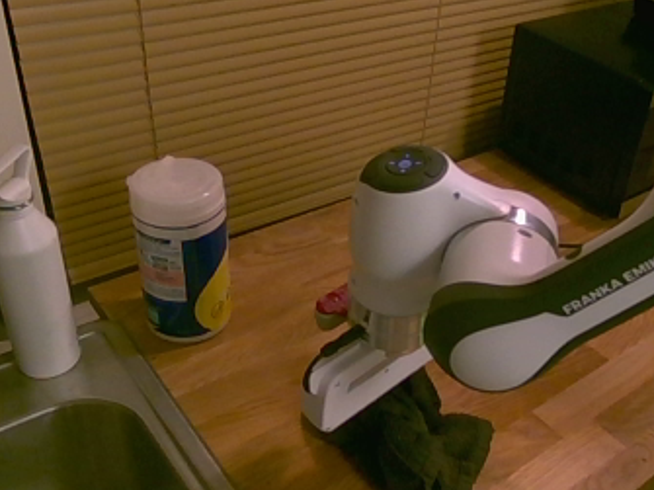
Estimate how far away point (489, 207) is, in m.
0.625
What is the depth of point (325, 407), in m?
0.699
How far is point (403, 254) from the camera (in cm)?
62.8
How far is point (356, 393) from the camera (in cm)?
72.0
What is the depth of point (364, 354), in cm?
70.0
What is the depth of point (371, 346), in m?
0.707
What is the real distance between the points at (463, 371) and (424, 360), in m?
0.209
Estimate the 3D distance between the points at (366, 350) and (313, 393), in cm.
6.2
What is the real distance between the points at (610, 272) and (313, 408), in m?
0.324
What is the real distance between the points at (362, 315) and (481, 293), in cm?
16.5
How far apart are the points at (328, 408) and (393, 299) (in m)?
0.123
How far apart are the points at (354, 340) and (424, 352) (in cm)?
10.4
